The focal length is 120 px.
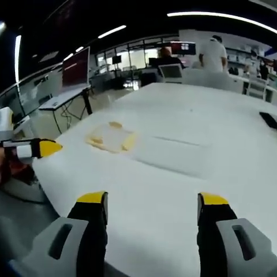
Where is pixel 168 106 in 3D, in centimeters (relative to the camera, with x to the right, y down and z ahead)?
(14.3, -15.7, 56.9)

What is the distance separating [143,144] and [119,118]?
0.231m

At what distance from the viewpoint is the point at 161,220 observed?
174 millimetres

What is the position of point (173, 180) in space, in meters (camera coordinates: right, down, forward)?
(0.073, 0.089, 0.241)

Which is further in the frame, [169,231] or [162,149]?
[162,149]

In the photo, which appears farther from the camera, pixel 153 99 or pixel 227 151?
pixel 153 99

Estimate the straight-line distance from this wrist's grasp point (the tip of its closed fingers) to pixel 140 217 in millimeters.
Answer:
106

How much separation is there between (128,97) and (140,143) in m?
0.526

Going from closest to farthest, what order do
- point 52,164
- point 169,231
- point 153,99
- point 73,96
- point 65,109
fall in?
1. point 169,231
2. point 52,164
3. point 73,96
4. point 153,99
5. point 65,109

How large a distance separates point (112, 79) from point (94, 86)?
0.836 m

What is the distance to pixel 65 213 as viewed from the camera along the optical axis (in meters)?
0.198

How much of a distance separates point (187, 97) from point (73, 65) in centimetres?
77.2

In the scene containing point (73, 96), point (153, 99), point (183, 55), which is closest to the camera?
point (73, 96)

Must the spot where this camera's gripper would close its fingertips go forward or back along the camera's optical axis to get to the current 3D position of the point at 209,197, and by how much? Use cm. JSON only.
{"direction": "back", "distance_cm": 4.2}

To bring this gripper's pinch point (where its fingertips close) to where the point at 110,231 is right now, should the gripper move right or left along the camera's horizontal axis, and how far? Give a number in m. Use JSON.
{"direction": "left", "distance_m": 0.080}

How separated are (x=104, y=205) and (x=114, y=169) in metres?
0.208

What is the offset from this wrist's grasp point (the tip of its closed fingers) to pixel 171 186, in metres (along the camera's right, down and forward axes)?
(0.042, 0.041, 0.104)

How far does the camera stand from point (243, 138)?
0.298 metres

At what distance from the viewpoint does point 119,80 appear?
4785 mm

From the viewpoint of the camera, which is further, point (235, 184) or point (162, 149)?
point (162, 149)

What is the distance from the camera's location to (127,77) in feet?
15.720

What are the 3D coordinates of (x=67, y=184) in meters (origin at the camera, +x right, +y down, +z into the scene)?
(-0.189, 0.118, 0.268)

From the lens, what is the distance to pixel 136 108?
0.602m

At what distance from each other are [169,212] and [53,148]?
24.3 cm

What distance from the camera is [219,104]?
542mm

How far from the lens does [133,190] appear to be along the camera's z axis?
23.8 centimetres

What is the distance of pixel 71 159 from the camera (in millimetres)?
349
